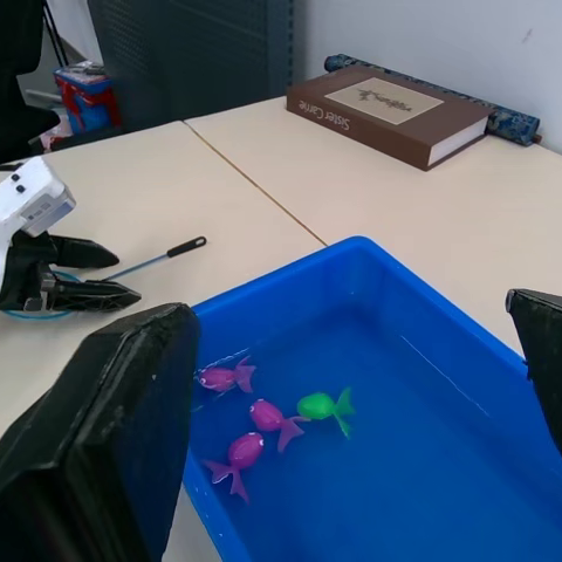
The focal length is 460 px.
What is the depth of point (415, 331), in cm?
32.2
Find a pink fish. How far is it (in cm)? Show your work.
Location: (219, 379)
Edges: (202, 373), (251, 375)
Size in the image = sqrt((251 - 202)^2 + (375 - 373)^2) = 49 px
Actual size ≈ 3.3 cm
Depth = focal length * actual size / size in the image = 460 * 3.3 / 49 = 31.0 cm
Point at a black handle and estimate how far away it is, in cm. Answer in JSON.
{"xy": [198, 242], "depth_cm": 44.9}
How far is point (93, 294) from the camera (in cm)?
34.9
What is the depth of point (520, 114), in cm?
66.2
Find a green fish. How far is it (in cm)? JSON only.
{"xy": [317, 406], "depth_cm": 29.4}
